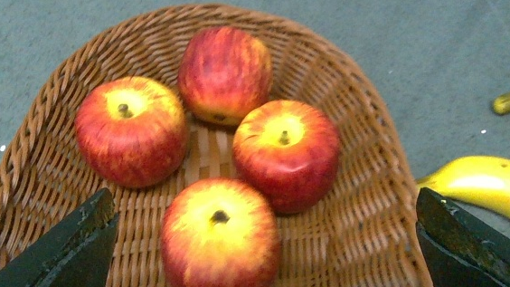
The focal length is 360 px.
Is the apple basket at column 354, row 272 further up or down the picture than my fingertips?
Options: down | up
down
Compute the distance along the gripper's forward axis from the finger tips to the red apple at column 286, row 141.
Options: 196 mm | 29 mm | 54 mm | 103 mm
103 mm
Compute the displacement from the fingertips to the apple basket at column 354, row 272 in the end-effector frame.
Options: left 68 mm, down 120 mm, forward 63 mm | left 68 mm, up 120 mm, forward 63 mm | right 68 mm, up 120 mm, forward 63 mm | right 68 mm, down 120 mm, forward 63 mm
right 68 mm, down 120 mm, forward 63 mm
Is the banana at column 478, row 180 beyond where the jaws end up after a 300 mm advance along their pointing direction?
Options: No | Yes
No
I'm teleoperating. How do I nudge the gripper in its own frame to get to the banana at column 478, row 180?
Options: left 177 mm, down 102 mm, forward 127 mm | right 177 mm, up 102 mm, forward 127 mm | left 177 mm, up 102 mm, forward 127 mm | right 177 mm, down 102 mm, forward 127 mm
right 177 mm, down 102 mm, forward 127 mm
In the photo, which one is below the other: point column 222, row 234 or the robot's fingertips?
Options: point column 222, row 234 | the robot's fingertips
point column 222, row 234
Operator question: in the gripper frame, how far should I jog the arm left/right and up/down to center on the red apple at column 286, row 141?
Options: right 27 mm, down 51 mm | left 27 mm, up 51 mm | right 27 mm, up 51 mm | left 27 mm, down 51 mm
right 27 mm, down 51 mm
